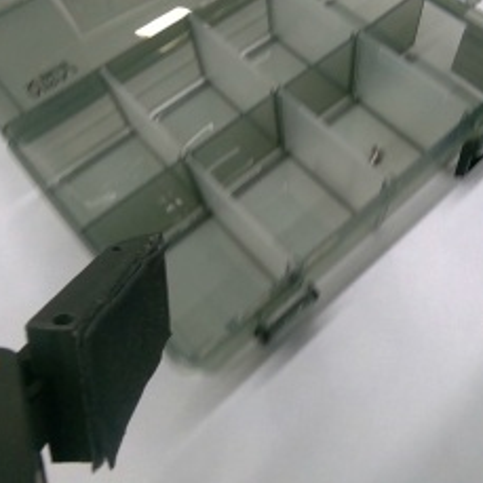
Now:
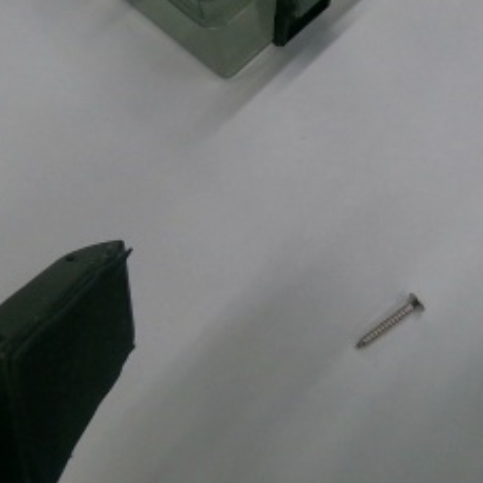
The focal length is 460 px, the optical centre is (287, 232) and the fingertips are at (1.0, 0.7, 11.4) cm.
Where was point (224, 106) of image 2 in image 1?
[202, 403]
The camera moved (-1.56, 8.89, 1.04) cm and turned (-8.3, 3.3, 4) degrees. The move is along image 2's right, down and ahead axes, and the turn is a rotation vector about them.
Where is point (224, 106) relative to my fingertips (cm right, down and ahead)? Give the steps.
In image 1: (202, 403)
Lens distortion: small
With the camera's turn undone = (202, 403) rotated by (8.3, -3.3, -4) degrees = (188, 338)
Parallax in y = 338 - 106 = 232 px
Pixels from centre = 338 - 232 = 106 px
Depth = (focal length × move down - pixels from centre × move ahead) / parallax = (460 × 8.89 - 106 × 1.04) / 232 = (4089.4 - 110.24) / 232 = 3979.16 / 232 = 17.2 cm
Right of the camera = (x - centre x) × depth / focal length = (224 - 287) × 17.2 / 460 = -2.4 cm
Down from the camera = (y - centre y) × depth / focal length = (106 - 232) × 17.2 / 460 = -4.7 cm
From the fingertips = (right, down, depth) - fingertips = (-2.4, -4.7, 17.2) - (1.0, 0.7, 11.4) = (-3.4, -5.4, 5.8) cm
Would the fingertips close on that exact spot? no
